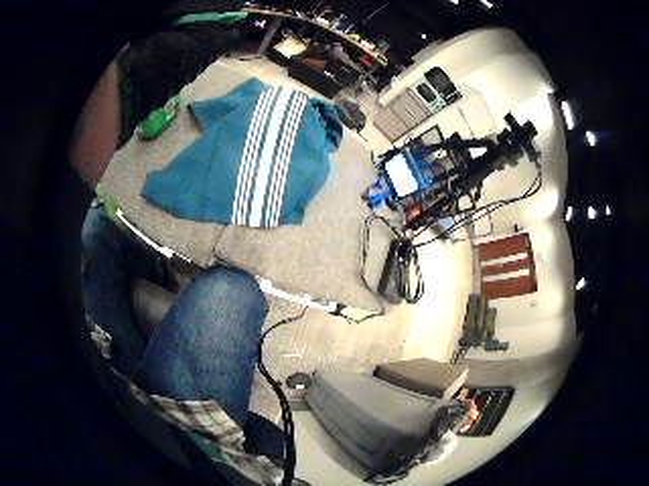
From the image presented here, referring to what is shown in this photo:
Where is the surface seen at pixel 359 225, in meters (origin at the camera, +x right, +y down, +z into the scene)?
(0.067, -0.018, 0.330)

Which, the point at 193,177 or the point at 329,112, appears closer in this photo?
the point at 193,177

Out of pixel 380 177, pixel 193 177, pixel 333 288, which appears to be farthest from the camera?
pixel 380 177

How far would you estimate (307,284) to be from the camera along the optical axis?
24.2cm

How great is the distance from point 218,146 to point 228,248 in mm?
144

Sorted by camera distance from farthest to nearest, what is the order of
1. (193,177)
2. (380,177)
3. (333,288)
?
(380,177) > (333,288) > (193,177)

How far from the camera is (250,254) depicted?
0.204 metres

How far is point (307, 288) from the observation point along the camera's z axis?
24.0cm

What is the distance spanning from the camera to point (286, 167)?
0.210 metres

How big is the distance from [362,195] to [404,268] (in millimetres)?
201

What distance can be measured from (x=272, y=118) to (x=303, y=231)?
18.5cm

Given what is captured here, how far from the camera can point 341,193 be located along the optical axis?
0.322m

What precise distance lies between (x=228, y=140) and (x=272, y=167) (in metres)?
0.077

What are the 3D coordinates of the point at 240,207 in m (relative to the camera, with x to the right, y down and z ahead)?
(-0.127, -0.038, 0.198)

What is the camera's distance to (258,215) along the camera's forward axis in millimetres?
210

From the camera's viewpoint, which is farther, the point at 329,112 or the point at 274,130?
the point at 329,112

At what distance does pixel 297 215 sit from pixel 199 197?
5.95 inches

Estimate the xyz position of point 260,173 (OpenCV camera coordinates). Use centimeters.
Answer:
(-9.8, -8.8, 19.9)

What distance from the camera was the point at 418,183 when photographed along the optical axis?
0.370m

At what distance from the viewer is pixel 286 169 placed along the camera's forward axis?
0.210 m

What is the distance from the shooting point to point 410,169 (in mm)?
372

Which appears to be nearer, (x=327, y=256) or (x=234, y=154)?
(x=234, y=154)

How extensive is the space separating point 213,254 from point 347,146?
15.36 inches
